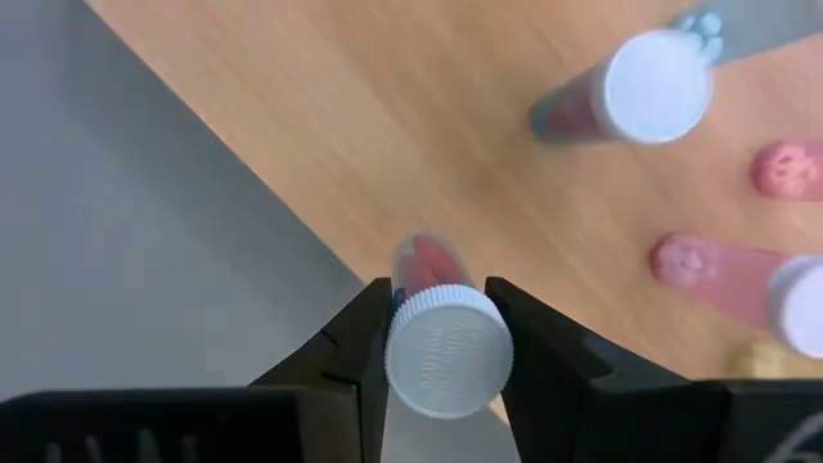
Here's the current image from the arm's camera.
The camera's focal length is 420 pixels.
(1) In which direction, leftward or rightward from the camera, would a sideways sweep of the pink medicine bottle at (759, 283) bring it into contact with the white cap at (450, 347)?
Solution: leftward
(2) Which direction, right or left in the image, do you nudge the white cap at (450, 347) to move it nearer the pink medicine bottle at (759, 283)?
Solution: right
